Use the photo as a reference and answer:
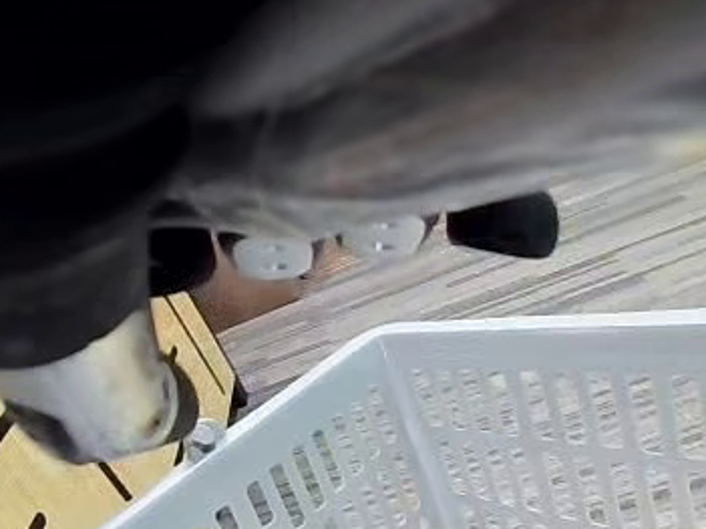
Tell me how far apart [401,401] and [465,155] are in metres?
0.276

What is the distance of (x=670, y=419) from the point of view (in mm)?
256

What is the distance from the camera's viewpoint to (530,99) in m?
0.058

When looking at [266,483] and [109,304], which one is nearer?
[109,304]

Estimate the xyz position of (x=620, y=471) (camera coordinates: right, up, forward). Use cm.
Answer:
(11.4, -9.0, 27.6)

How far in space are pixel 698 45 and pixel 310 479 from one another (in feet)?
0.850

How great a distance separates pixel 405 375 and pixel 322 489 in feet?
0.248

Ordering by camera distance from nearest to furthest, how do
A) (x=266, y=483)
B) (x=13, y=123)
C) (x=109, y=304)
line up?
(x=13, y=123)
(x=109, y=304)
(x=266, y=483)

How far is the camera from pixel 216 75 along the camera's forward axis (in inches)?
2.43

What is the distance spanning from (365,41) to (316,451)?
25.2cm

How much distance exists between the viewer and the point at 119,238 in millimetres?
68

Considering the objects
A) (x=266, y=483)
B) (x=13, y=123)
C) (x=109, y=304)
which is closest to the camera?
(x=13, y=123)

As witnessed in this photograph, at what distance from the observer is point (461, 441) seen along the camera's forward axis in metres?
0.320

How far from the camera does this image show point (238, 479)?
10.07 inches

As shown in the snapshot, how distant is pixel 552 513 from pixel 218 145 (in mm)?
293

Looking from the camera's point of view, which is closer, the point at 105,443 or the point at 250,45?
the point at 250,45

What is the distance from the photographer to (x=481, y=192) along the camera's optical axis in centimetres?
7.1

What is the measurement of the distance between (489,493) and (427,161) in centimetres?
29.3

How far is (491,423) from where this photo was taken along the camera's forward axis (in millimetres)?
310

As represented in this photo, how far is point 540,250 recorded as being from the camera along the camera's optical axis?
0.145m

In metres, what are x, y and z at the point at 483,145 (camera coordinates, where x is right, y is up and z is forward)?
(0.013, 0.012, 0.063)

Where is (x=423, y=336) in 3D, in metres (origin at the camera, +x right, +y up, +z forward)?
(0.035, -0.036, 0.312)
